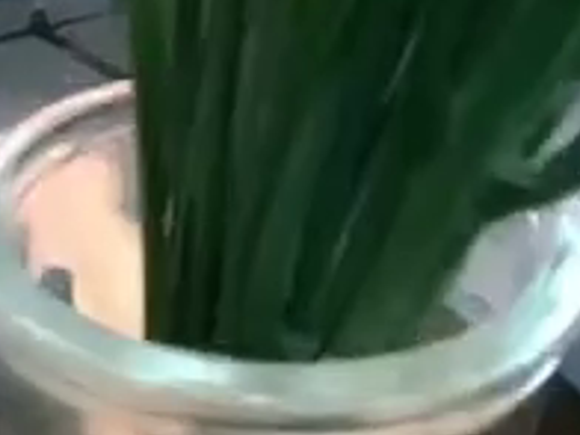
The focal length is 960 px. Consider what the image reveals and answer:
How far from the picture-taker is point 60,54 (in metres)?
2.827

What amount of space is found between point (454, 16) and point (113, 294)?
44 mm

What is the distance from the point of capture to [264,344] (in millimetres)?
81

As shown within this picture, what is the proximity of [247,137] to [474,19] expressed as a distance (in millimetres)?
19

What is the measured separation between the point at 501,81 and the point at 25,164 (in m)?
0.041

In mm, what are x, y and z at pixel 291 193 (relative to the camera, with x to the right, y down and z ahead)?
(0, -2, 75)

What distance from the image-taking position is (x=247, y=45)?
0.070 meters

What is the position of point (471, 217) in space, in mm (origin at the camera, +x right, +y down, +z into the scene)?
(13, 0, 74)

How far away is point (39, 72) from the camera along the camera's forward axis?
2713mm

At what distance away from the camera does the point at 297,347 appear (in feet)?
0.268

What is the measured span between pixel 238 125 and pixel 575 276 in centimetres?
2.7

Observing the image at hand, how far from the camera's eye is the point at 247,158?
0.075 meters

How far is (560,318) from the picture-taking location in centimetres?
7.2

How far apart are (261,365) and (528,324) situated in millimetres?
19

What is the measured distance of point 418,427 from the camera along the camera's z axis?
0.070 m

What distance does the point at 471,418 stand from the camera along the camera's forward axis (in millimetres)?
71

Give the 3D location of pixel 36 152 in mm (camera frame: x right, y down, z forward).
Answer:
(-23, -6, 85)
